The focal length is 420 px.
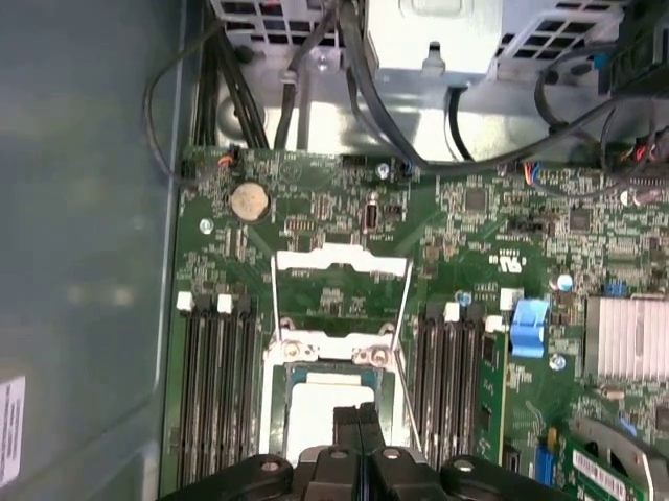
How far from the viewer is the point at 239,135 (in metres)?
0.244

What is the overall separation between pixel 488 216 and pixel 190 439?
20.1 cm

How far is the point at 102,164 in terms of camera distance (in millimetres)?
155

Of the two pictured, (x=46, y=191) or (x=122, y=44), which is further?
(x=122, y=44)

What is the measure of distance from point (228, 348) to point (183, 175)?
95mm

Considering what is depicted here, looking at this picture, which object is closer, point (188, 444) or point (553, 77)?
point (188, 444)

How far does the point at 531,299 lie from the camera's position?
0.224 m

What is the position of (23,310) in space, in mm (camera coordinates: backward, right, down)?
(-118, -89, 16)

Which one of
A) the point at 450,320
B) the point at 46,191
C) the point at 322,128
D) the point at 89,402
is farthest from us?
the point at 322,128

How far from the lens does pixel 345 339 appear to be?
217 mm

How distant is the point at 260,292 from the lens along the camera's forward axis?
8.85 inches

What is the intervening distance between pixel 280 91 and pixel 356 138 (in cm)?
5.4

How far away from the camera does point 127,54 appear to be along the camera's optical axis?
17.0 centimetres

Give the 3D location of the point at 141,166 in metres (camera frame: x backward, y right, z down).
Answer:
(-0.188, -0.087, -0.040)

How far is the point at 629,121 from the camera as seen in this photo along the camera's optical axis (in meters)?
0.228

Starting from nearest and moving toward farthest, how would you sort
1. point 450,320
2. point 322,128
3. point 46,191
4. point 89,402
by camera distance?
point 46,191 → point 89,402 → point 450,320 → point 322,128

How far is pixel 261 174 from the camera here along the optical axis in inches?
8.96

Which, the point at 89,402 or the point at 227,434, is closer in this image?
the point at 89,402

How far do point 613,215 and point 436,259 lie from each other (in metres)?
0.101

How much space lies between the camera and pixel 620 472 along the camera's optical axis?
16.6 centimetres

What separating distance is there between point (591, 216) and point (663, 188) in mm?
42

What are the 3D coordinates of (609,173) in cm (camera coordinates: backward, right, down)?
(-21.4, 14.5, -4.2)

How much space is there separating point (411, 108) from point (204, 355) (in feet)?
0.598
